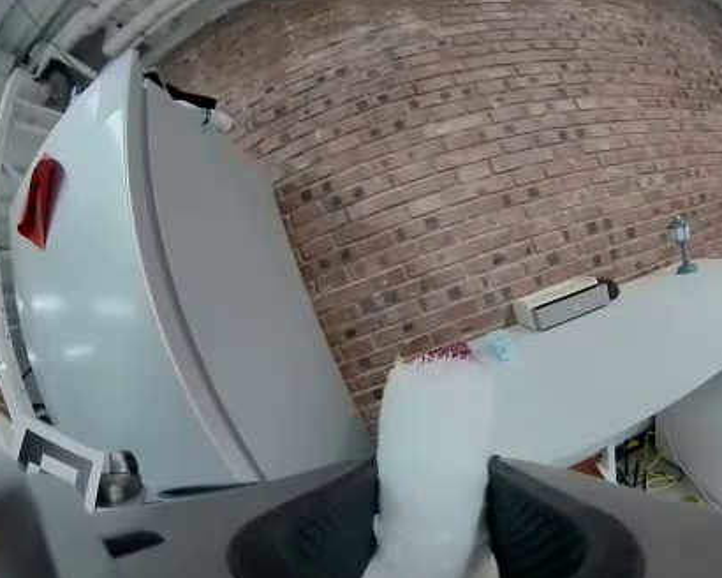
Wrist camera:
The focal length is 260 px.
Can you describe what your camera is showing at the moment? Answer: I see an indoor space with a brick wall behind a white surface that has a few objects on it. A big, pale, smooth-sided appliance or cabinet stands to the left, with something red on its front. Close to the camera, my dark gripper fingers are on either side of a white, fuzzy-looking item.
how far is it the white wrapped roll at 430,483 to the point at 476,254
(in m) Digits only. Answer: 0.821
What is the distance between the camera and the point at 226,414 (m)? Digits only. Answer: 0.337
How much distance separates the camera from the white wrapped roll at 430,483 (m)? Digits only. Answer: 0.067
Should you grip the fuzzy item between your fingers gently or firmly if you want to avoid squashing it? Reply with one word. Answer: Gently
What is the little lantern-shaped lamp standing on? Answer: The little lamp is standing on the white surface by the wall.
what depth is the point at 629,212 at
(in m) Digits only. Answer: 0.670
